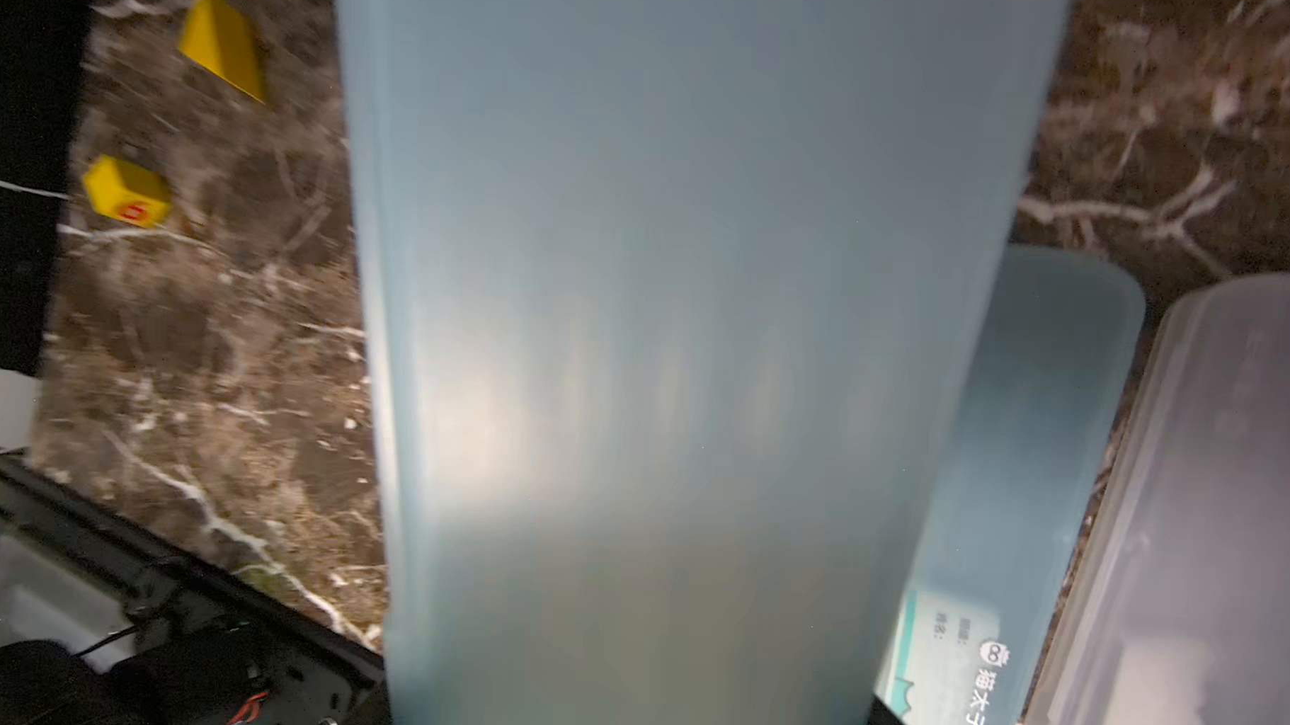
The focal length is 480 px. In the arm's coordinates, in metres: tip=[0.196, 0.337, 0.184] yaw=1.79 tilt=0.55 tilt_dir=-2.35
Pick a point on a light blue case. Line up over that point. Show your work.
Light blue case: at (1062, 325)
Where the gripper would land: (712, 518)
Offset right in the picture ≈ 0.145 m
Offset up in the picture ≈ 0.089 m
Picture right, in the arm's axes = (cos(yaw), sin(yaw)) = (cos(1.79), sin(1.79)) = (-0.217, 0.976)
Picture up, in the arm's axes = (-sin(yaw), cos(yaw)) = (-0.976, -0.217)
Move = offset right × picture right + offset up × picture up = 0.145 × (-0.217, 0.976) + 0.089 × (-0.976, -0.217) = (-0.118, 0.122) m
Target = tip + move = (0.196, 0.337) + (-0.118, 0.122) = (0.078, 0.459) m
Distance to move = √((-0.118)² + 0.122²) = 0.170 m
Lined up already (within 0.02 m)? 0.170 ≥ 0.02, so no
